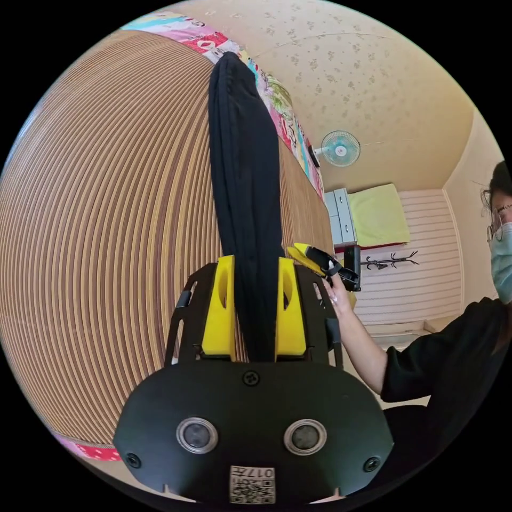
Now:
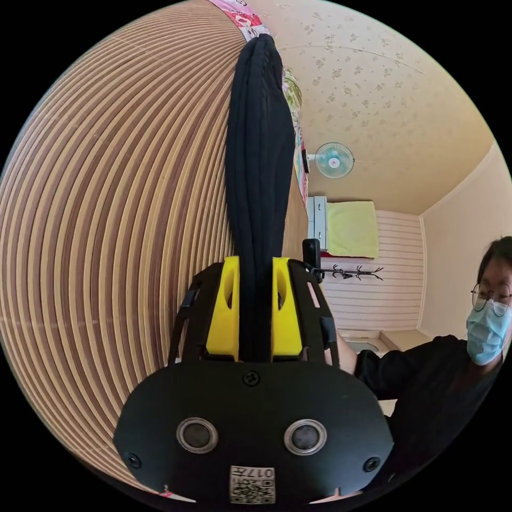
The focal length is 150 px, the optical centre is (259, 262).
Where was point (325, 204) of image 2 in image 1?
[346, 196]
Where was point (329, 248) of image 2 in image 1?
[359, 240]
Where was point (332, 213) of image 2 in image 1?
[355, 203]
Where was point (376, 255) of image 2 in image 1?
[407, 239]
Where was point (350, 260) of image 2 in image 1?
[382, 249]
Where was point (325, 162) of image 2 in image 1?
[332, 152]
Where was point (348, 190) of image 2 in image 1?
[364, 176]
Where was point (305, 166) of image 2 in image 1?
[314, 161]
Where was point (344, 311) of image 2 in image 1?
[385, 304]
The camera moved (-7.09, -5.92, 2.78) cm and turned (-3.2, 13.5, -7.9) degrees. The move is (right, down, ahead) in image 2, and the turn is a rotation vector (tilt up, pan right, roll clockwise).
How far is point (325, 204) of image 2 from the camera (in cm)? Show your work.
Match in image 1: (346, 196)
Lens distortion: too large to triangulate
Depth ≈ 231.0 cm
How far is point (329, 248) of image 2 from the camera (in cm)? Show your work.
Match in image 1: (359, 240)
Lens distortion: too large to triangulate
Depth ≈ 240.9 cm
